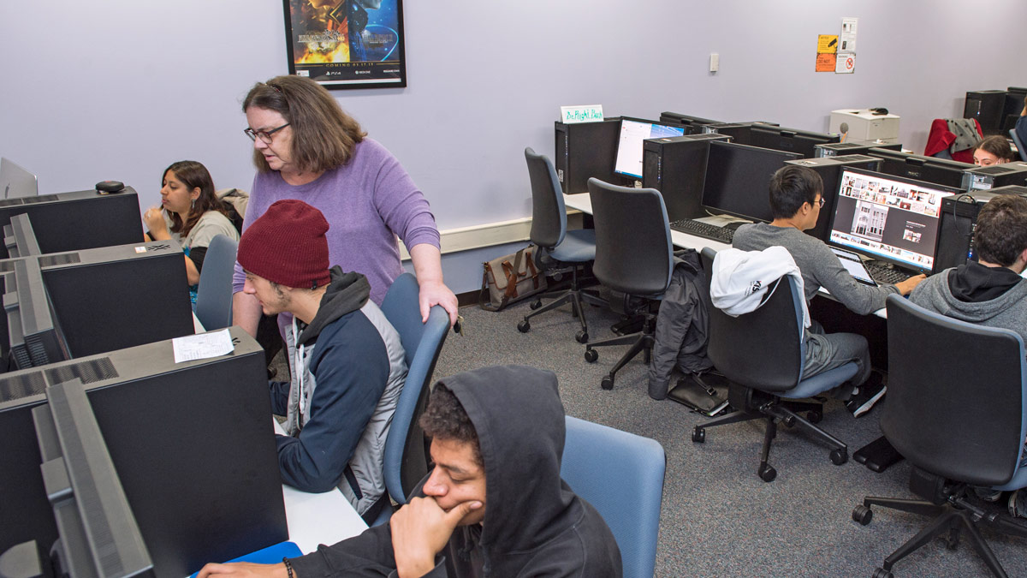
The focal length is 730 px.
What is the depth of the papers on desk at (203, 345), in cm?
104.8
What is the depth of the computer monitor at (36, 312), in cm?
114.4
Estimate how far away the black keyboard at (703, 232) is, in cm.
336.7
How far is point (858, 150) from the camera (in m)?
3.154
